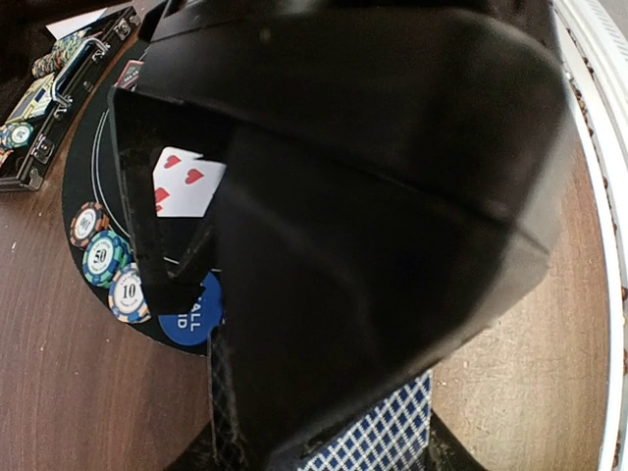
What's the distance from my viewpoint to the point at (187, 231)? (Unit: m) Approximately 0.208 m.
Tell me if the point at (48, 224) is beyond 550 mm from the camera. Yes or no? No.
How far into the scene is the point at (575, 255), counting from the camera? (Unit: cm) Approximately 16.0 cm.
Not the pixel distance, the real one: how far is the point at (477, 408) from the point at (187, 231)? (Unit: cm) Approximately 20.4 cm.
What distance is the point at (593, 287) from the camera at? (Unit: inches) Approximately 6.0 in.
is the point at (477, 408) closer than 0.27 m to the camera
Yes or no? Yes.
